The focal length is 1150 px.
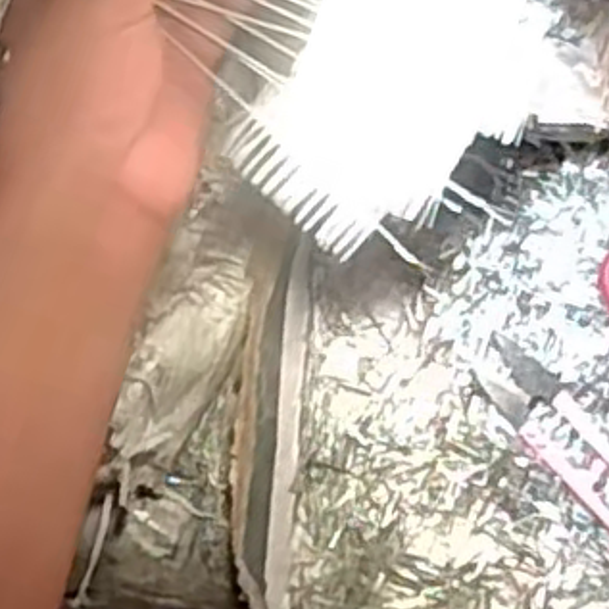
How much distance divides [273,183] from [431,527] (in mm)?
154

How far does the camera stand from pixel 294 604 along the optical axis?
414 millimetres

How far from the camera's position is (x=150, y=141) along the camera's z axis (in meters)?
0.326

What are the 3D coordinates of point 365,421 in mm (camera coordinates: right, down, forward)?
(22, 43, 423)

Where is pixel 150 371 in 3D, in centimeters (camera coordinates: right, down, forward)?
(-5.2, 2.3, 39.3)

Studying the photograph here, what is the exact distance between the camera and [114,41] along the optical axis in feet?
1.000

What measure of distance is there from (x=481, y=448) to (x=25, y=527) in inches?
6.83

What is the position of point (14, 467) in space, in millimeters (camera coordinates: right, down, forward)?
(-77, 43, 310)

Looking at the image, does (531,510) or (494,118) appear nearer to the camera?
(494,118)

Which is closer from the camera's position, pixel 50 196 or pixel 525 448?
pixel 50 196

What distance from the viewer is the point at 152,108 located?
32.0cm

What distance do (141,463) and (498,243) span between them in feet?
0.498

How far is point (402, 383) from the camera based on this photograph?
424 mm

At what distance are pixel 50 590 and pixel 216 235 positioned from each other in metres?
0.151

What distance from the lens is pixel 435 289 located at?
0.428 m

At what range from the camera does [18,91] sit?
0.301 metres

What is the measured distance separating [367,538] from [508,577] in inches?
2.05

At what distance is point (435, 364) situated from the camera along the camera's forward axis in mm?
424

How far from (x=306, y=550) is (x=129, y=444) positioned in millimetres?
78

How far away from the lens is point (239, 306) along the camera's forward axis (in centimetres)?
41.6

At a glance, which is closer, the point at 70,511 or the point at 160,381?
the point at 70,511
